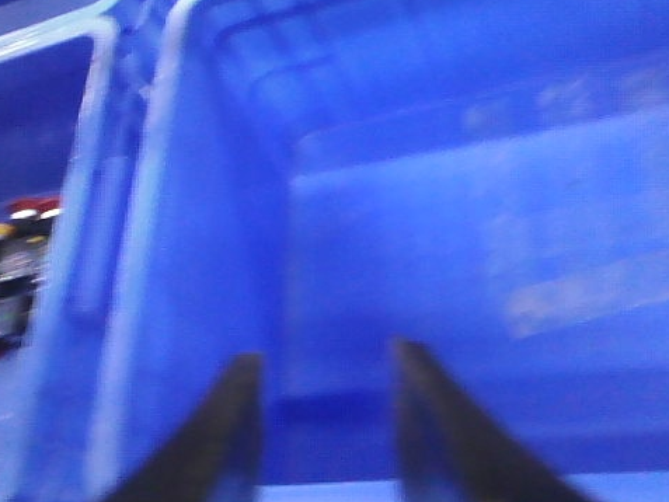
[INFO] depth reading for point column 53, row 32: 18 inches.
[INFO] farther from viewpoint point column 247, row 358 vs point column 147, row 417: Point column 147, row 417.
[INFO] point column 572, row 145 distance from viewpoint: 19 inches.
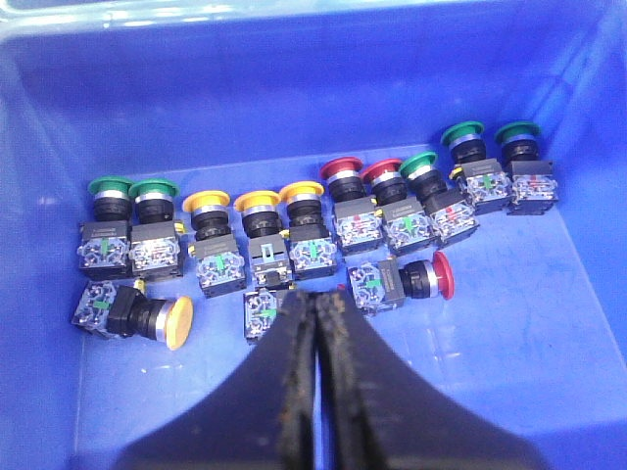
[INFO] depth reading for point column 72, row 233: 14 inches.
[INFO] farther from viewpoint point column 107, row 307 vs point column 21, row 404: Point column 107, row 307.
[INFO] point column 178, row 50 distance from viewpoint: 12 inches.
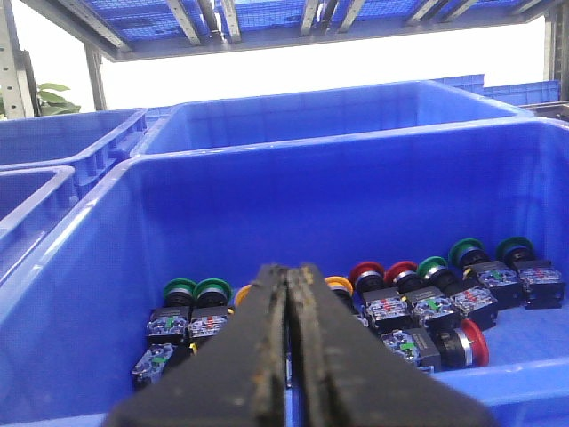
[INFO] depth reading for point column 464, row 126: 17 inches.
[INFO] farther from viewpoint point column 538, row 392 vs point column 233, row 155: Point column 233, row 155.
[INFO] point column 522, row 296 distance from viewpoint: 16 inches.
